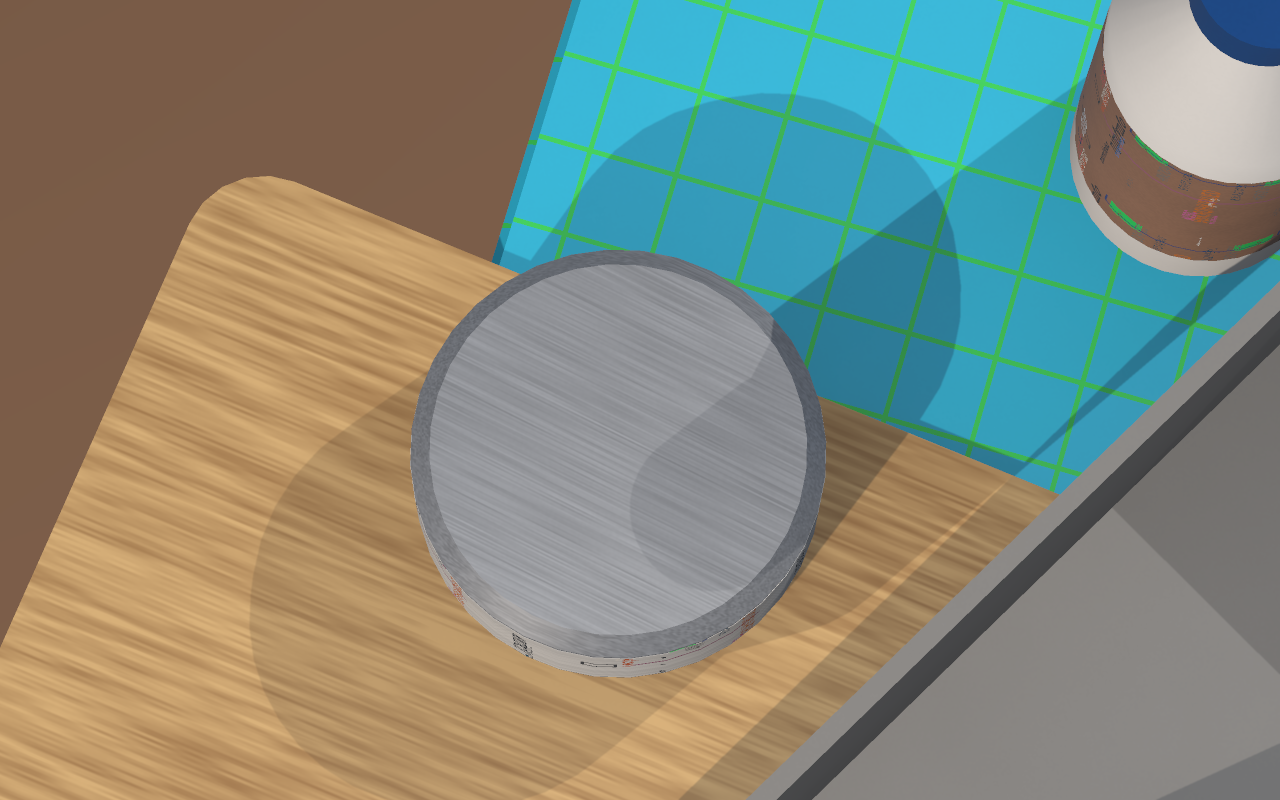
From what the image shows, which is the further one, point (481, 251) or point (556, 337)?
point (481, 251)

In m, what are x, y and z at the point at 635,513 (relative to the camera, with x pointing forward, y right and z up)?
(1.110, -0.001, -0.023)

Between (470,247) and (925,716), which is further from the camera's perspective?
(470,247)

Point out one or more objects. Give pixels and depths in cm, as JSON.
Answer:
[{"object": "can", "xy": [618, 463], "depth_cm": 111.2}]

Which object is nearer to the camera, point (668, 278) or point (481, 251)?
point (668, 278)

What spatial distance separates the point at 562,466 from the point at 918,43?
0.428 ft

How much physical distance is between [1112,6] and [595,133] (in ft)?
0.460

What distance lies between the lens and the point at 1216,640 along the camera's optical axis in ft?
3.732

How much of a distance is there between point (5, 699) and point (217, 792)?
48 mm

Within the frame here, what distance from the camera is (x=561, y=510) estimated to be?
1.110 metres

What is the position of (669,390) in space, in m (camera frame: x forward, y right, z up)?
(1.115, 0.006, 0.002)

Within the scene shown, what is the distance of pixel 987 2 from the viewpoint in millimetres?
1171

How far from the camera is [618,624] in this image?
3.627ft

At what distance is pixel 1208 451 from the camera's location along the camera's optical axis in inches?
45.10

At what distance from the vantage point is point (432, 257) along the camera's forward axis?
115.6 cm

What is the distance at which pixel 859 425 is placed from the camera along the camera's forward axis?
1149 mm

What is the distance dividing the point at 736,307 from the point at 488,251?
2.822 ft

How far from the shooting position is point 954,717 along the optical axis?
1.134 m
